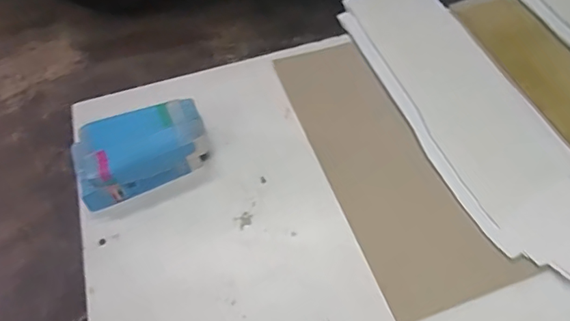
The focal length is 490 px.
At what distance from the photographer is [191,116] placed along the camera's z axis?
0.625 m

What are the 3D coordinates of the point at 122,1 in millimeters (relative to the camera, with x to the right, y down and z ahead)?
(-579, -567, 1767)

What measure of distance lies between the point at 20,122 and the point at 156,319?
1.313 meters

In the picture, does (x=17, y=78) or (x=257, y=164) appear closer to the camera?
(x=257, y=164)

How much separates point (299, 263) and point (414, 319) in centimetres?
13.7

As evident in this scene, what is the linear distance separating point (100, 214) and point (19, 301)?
0.831 metres

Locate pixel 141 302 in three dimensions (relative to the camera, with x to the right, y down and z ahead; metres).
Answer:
(-0.159, 0.157, 0.547)

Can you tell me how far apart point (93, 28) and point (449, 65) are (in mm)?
1505

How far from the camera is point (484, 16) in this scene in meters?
0.749

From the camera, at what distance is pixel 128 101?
0.732 m

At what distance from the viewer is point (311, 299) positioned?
1.759 feet

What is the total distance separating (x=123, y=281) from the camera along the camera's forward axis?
0.564 meters

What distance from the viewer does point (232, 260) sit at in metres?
0.569

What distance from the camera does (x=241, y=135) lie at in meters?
0.670

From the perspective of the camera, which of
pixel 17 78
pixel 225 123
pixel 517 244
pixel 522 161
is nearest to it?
pixel 517 244

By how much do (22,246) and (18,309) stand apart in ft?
0.562

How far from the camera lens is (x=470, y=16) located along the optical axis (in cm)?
75.8

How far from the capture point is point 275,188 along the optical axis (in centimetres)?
62.3

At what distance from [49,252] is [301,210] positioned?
981 millimetres

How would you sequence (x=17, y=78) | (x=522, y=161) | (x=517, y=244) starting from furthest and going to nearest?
1. (x=17, y=78)
2. (x=522, y=161)
3. (x=517, y=244)

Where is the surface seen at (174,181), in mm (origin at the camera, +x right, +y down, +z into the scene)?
(-143, 27, 641)

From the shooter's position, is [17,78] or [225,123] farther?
[17,78]
